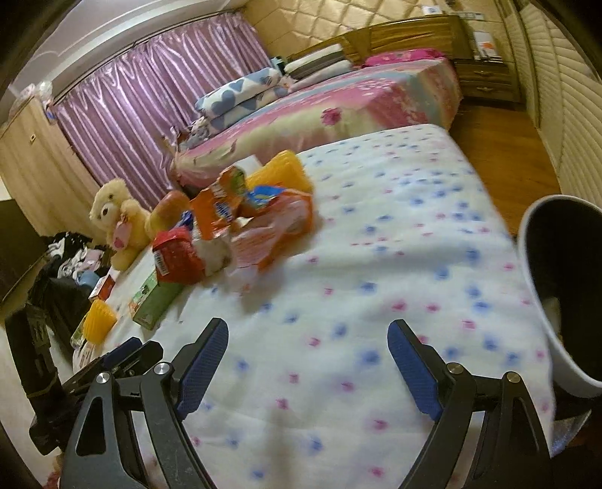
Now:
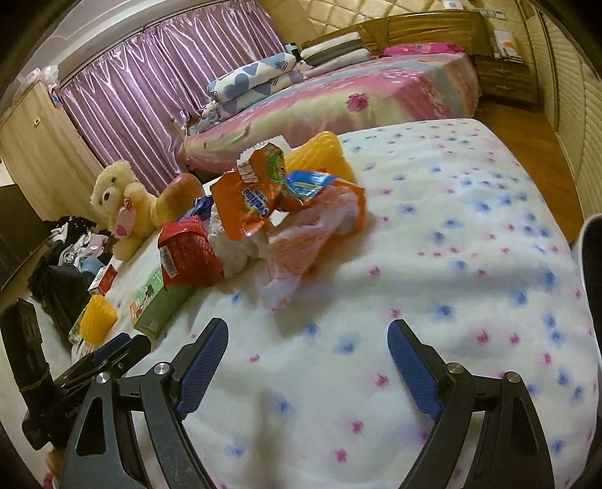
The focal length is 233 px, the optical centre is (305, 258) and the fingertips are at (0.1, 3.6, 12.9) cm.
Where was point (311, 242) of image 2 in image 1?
[264, 240]
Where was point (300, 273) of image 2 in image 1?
[256, 263]
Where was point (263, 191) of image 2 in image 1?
[229, 203]
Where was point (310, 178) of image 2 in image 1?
[268, 190]
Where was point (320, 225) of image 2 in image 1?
[271, 226]
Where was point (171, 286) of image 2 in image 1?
[163, 282]
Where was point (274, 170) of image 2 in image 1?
[237, 187]
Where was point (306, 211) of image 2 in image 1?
[262, 216]
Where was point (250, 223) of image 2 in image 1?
[220, 228]
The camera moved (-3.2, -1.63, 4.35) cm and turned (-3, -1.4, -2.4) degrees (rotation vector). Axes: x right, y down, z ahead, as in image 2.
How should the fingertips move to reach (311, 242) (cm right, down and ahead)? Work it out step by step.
In image 1: (264, 240)
Lens distortion: small
Corrected for the turn = (264, 240) rotated by (3, 1.4, 2.4) degrees = (271, 226)
Parallax in x = 271 - 311 = -40 px
Pixels from centre = 271 - 305 = -34 px
Depth = (focal length × move right - pixels from centre × move ahead) / parallax = (233 × (-3.2) - (-34) × 4.35) / (-40) = (-745.6 - (-147.9)) / (-40) = -597.7 / (-40) = 14.9 cm
Right of the camera = (x - centre x) × depth / focal length = (311 - 305) × 14.9 / 233 = 0.4 cm
Down from the camera = (y - centre y) × depth / focal length = (242 - 258) × 14.9 / 233 = -1.0 cm
Offset = (right, down, depth) - fingertips = (0.4, -1.0, 14.9) - (0.1, 3.6, 12.9) = (0.3, -4.6, 2.0) cm
Between the fingers? no
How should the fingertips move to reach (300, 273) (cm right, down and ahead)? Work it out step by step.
In image 1: (256, 263)
Lens distortion: small
Corrected for the turn = (256, 263) rotated by (3, 1.4, 2.4) degrees = (262, 249)
Parallax in x = 262 - 300 = -38 px
Pixels from centre = 262 - 305 = -43 px
Depth = (focal length × move right - pixels from centre × move ahead) / parallax = (233 × (-3.2) - (-43) × 4.35) / (-38) = (-745.6 - (-187.05)) / (-38) = -558.55 / (-38) = 14.7 cm
Right of the camera = (x - centre x) × depth / focal length = (300 - 305) × 14.7 / 233 = -0.3 cm
Down from the camera = (y - centre y) × depth / focal length = (273 - 258) × 14.7 / 233 = 0.9 cm
Offset = (right, down, depth) - fingertips = (-0.3, 0.9, 14.7) - (0.1, 3.6, 12.9) = (-0.4, -2.7, 1.8) cm
Between the fingers? no
